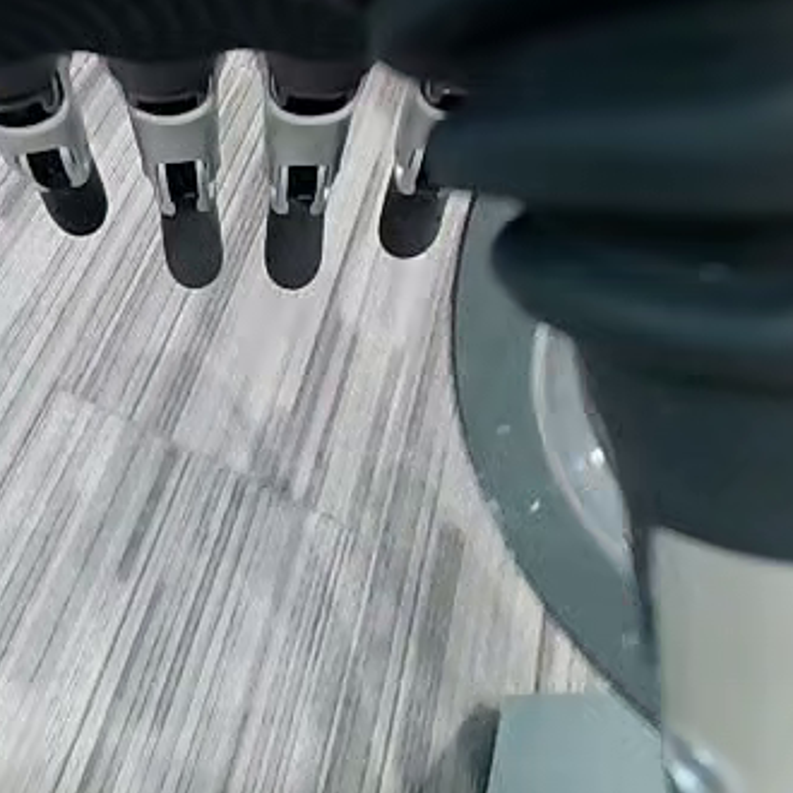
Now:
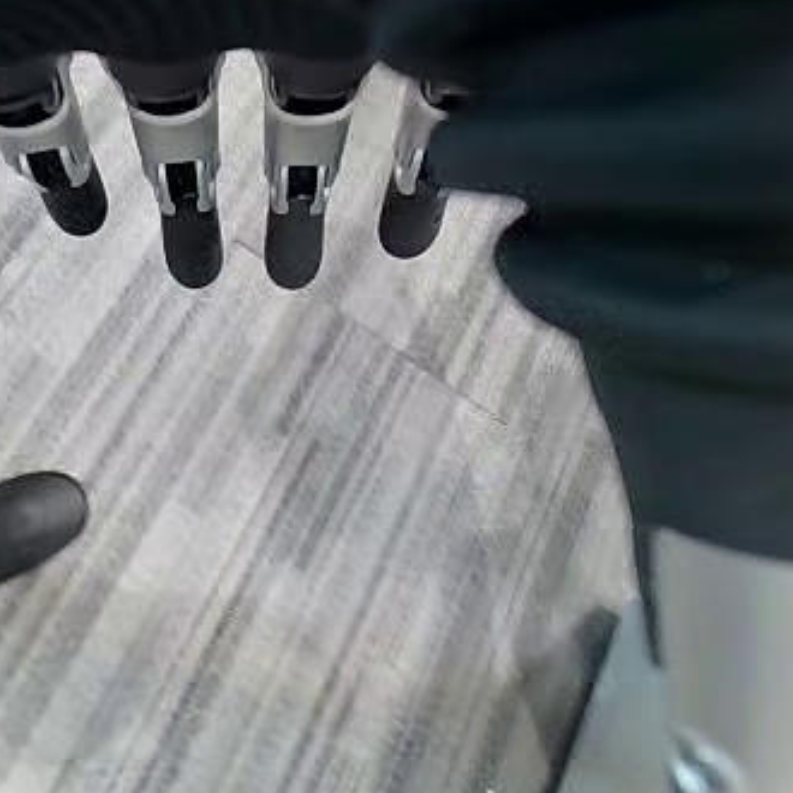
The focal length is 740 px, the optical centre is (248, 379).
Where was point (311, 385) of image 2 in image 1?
[151, 524]
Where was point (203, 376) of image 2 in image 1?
[28, 533]
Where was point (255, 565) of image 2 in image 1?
[107, 737]
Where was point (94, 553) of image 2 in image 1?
out of view
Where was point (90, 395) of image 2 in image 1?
out of view
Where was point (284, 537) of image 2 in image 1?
[136, 698]
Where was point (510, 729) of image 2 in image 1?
out of view
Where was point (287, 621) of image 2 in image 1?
out of view
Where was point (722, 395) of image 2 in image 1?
on the gripper
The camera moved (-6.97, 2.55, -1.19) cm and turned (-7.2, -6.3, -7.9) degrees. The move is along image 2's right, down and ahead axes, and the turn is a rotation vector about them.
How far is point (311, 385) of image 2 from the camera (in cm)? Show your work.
Same point in image 1: (151, 524)
Lens distortion: small
Without the rotation = (151, 524) rotated by (7.2, 6.3, 7.9) degrees = (221, 420)
Disparity in x = 221 − 311 = -90 px
Pixels from centre = 221 − 248 = -27 px
Depth = (focal length × move right − pixels from centre × move ahead) ÷ disparity = (740 × (-6.97) − (-27) × (-1.19)) ÷ (-90) = (-5157.8 − 32.13) ÷ (-90) = -5189.93 ÷ (-90) = 57.7 cm
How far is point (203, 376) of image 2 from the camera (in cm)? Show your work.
Same point in image 1: (28, 533)
Lens distortion: small
Without the rotation = (28, 533) rotated by (7.2, 6.3, 7.9) degrees = (105, 411)
Disparity in x = 105 − 203 = -98 px
Pixels from centre = 105 − 248 = -143 px
Depth = (focal length × move right − pixels from centre × move ahead) ÷ disparity = (740 × (-6.97) − (-143) × (-1.19)) ÷ (-98) = (-5157.8 − 170.17) ÷ (-98) = -5327.97 ÷ (-98) = 54.4 cm
